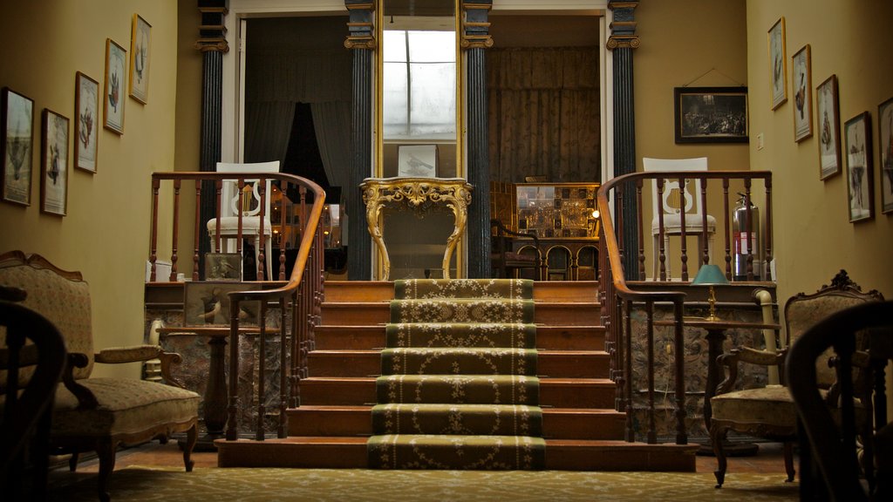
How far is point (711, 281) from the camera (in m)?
6.344
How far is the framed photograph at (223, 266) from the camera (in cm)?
664.5
